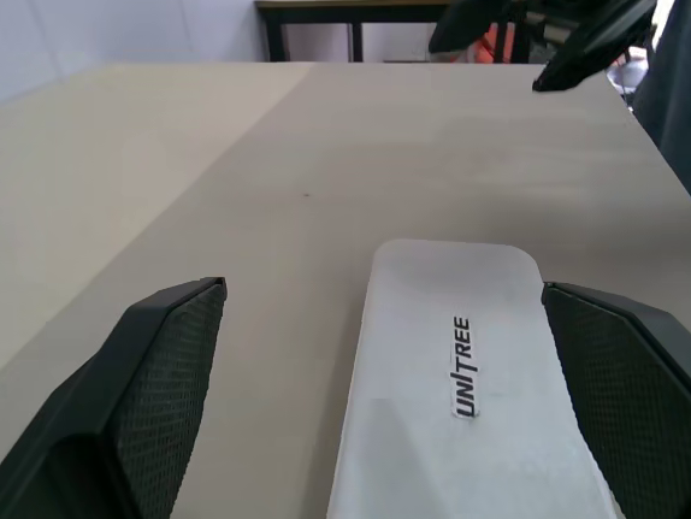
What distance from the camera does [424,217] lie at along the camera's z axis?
327 millimetres

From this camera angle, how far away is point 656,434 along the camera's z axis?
0.066 m

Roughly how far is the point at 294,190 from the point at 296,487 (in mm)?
234

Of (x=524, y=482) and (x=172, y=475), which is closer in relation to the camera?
(x=172, y=475)

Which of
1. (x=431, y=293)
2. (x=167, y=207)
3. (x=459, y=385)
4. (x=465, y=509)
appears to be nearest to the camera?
(x=465, y=509)

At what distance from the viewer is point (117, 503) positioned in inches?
2.42

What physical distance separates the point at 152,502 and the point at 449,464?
4.12 inches

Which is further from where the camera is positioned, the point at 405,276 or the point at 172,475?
the point at 405,276

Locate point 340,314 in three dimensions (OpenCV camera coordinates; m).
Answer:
(-0.003, 0.027, 0.233)

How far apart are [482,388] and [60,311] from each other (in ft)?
0.712

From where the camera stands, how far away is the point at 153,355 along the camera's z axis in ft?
0.221

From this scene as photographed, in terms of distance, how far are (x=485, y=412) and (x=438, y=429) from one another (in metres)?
0.018

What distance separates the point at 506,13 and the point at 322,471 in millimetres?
269

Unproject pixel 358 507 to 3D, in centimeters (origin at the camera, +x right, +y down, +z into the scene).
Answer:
(0.4, 7.3, 13.8)

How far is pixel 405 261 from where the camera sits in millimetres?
232

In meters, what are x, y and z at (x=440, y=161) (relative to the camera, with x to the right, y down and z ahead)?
(0.078, -0.081, 0.393)

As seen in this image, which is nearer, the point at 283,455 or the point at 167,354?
the point at 167,354

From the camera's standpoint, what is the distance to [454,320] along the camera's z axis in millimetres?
199

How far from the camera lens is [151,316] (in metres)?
0.074

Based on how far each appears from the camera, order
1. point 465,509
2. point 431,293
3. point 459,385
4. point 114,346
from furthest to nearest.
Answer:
point 431,293 > point 459,385 > point 465,509 > point 114,346

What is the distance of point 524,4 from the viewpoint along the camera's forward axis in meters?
0.273

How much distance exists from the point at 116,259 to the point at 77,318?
0.052 metres

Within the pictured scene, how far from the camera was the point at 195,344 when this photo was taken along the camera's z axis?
8.4 centimetres
